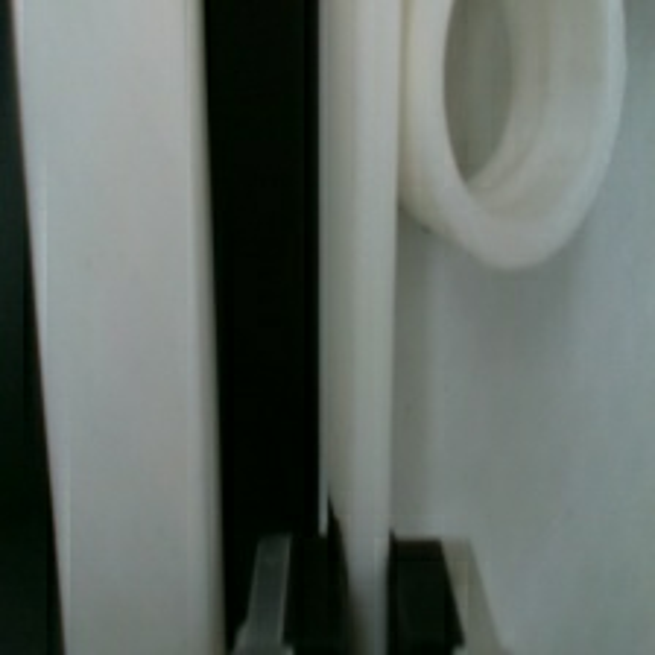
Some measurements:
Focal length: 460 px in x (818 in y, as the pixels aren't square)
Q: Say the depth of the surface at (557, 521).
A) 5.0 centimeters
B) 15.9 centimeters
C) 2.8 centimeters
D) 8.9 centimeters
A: D
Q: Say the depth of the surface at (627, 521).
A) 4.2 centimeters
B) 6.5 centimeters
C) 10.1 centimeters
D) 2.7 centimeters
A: C
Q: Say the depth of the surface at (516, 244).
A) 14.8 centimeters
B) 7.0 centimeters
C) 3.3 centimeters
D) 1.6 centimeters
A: B
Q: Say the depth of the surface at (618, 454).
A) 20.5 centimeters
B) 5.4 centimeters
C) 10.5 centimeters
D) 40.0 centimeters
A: C
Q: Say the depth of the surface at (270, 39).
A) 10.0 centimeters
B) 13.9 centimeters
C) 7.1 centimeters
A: C
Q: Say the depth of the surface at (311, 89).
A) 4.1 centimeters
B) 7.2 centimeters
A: B
